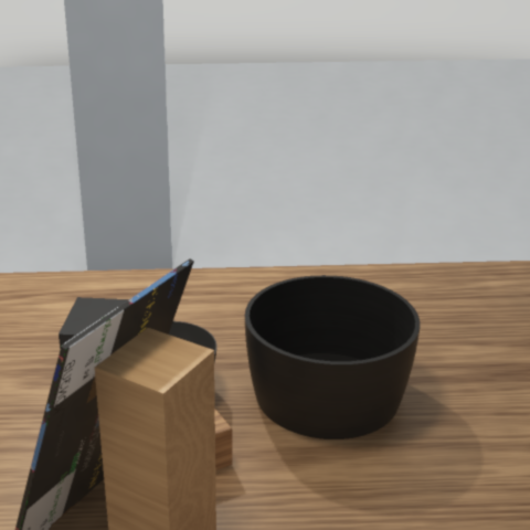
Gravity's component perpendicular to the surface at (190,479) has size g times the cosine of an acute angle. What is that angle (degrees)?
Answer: 90
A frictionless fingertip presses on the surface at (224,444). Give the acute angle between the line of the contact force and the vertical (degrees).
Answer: 90
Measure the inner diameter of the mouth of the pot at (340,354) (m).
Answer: 0.16
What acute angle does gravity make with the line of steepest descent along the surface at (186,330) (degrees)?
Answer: 7
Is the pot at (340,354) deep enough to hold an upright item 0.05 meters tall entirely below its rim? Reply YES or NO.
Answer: YES.
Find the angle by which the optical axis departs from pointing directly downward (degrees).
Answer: 63
